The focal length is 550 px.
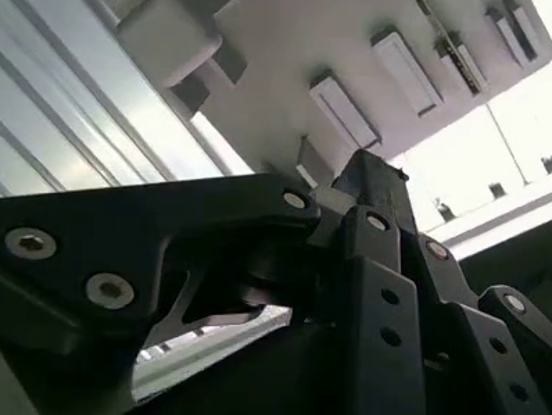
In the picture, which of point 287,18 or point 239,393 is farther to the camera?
point 287,18

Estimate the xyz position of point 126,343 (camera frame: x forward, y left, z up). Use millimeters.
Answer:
(75, 20, -18)

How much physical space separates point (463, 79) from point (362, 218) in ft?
0.747

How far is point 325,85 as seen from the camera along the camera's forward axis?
0.338 m

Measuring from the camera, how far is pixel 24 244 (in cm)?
7.9

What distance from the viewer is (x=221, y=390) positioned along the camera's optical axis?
2.88 inches

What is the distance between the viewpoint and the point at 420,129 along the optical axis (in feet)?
1.158

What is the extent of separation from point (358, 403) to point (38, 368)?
43mm

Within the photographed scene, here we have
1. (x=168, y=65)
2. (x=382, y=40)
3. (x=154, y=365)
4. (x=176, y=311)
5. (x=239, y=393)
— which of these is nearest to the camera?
(x=239, y=393)

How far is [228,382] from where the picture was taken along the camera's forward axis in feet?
0.245

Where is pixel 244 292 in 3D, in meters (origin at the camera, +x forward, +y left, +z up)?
(0.113, 0.006, -0.017)

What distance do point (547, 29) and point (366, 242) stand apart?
0.278 m

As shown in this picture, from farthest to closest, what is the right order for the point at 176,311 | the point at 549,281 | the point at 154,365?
the point at 549,281 → the point at 154,365 → the point at 176,311

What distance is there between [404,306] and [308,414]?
1.10 inches

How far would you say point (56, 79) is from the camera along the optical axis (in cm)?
38.1

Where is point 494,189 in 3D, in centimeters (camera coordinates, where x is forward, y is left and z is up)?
(38.2, -15.7, 1.3)

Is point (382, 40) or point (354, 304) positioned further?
point (382, 40)

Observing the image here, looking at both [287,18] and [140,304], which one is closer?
[140,304]

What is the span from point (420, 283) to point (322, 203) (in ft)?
0.100

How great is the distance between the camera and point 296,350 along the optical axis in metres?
0.084

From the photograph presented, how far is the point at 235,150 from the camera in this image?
1.256 ft

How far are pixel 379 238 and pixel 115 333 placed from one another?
0.061 meters

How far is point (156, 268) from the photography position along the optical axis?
0.278 ft
